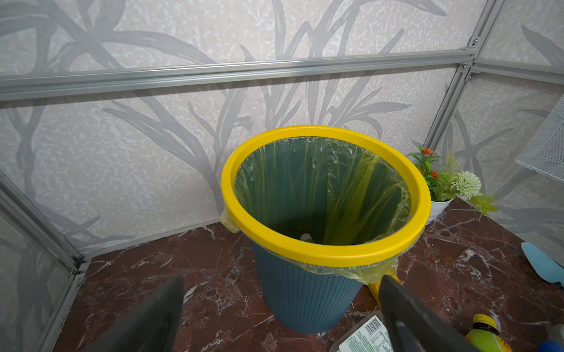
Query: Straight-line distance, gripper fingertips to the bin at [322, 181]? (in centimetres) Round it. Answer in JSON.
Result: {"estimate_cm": 34}
